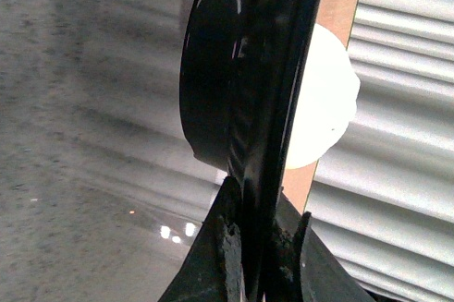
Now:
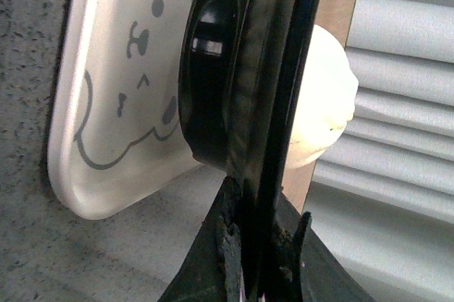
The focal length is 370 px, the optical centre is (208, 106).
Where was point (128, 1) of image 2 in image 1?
out of view
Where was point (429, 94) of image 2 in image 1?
[364, 3]
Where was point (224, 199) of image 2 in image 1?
on the gripper
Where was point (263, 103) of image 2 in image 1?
on the gripper
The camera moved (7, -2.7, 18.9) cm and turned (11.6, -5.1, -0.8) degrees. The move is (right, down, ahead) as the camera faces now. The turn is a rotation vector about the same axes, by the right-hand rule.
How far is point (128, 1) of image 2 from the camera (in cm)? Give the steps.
Same point in image 1: out of view, so can't triangulate
Depth by eye ≈ 14.2 cm
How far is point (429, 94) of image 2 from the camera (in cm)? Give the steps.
Same point in image 1: (364, 3)
Lens distortion: small
Corrected for the turn = (364, 3) rotated by (-11.6, 5.1, 0.8) degrees = (399, 80)
Disparity in x = 399 - 429 = -30 px
Pixels from centre = 399 - 208 = 191 px
Depth = (focal length × move right - pixels from centre × move ahead) / disparity = (370 × 7 - 191 × 18.9) / (-30) = (2590 - 3609.9) / (-30) = -1019.9 / (-30) = 34.0 cm
